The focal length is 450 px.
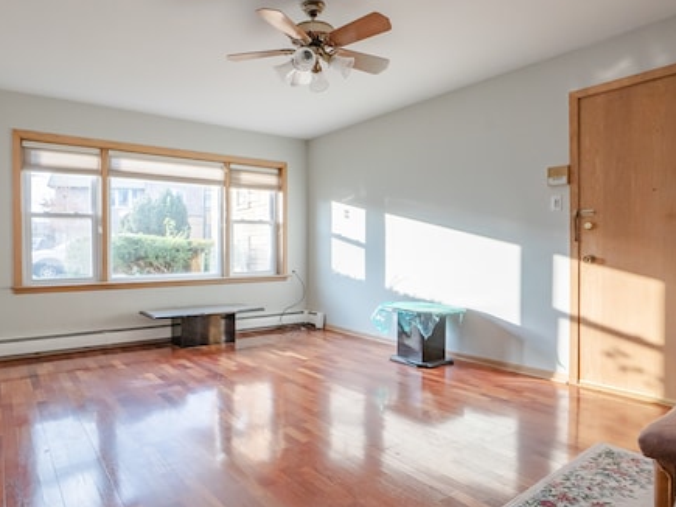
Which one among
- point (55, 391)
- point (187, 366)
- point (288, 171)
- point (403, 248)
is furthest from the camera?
point (288, 171)

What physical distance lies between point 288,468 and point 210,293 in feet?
11.3

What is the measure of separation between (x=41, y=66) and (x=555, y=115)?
4114 mm

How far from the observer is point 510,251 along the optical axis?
3.98 meters

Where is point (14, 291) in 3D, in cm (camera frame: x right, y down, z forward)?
(-307, 36, 393)

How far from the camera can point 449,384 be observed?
3.56 m

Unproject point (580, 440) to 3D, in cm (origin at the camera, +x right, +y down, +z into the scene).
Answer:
(130, 102, 257)

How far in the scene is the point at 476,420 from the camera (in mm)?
2824

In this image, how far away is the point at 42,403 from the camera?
111 inches

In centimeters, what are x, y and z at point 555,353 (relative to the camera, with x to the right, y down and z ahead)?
(169, 79, 372)

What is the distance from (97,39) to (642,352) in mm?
4385

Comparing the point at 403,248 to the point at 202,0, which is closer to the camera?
the point at 202,0

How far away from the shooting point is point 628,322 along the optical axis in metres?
3.37

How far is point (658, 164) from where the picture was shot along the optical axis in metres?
3.23

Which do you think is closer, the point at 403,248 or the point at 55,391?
the point at 55,391

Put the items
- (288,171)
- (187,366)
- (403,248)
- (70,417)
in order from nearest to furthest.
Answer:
(70,417) → (187,366) → (403,248) → (288,171)

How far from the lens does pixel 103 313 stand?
14.5 feet

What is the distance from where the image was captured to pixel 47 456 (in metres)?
2.08

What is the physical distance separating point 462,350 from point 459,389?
36.3 inches

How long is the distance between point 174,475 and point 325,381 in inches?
66.3

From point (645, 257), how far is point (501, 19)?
73.8 inches

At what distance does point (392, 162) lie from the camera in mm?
4961
